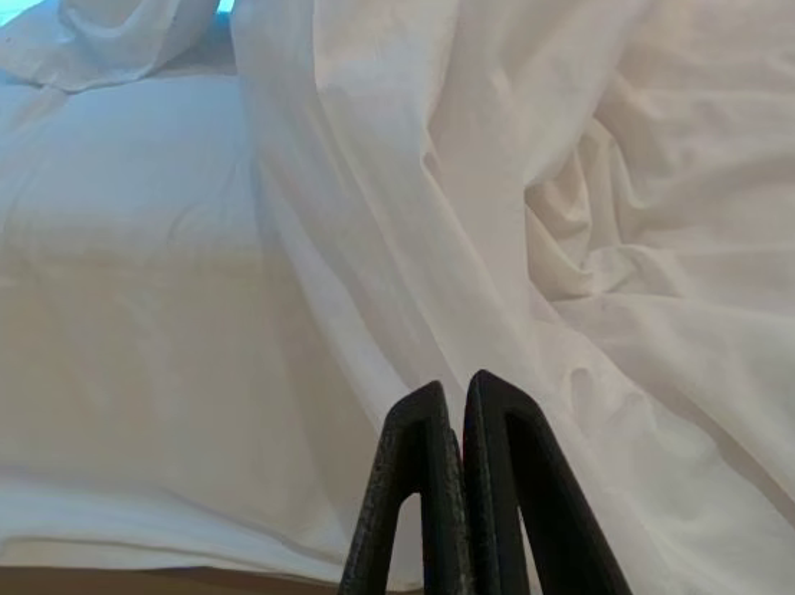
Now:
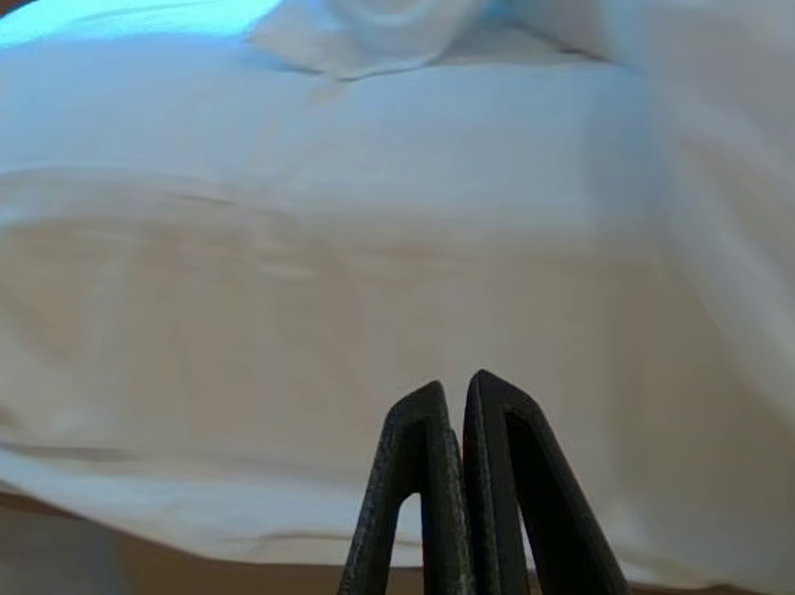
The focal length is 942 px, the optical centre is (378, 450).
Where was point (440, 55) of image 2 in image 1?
[157, 67]
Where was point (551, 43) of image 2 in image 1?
hidden
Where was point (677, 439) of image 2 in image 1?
[363, 441]
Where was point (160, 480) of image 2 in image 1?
out of view
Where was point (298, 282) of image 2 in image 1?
[4, 291]
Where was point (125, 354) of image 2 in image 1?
out of view
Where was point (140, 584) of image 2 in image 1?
out of view
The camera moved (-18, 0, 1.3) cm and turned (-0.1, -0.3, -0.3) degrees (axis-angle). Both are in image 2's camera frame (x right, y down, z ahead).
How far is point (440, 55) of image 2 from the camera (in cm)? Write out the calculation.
Match in image 1: (157, 67)
Lens distortion: small
With the camera's turn undone = (157, 67) rotated by (0.1, 0.3, 0.3) degrees = (164, 64)
Disparity in x = 164 − 440 = -276 px
Pixels from centre = 164 − 378 = -214 px
Depth = (focal length × move right − pixels from centre × move ahead) ÷ disparity = (942 × (-18) − (-214) × 1.3) ÷ (-276) = (-16956 − (-278.2)) ÷ (-276) = -16677.8 ÷ (-276) = 60.4 cm
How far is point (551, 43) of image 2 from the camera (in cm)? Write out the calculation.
Match in image 1: hidden, so can't triangulate
Depth by eye ≈ 63.7 cm
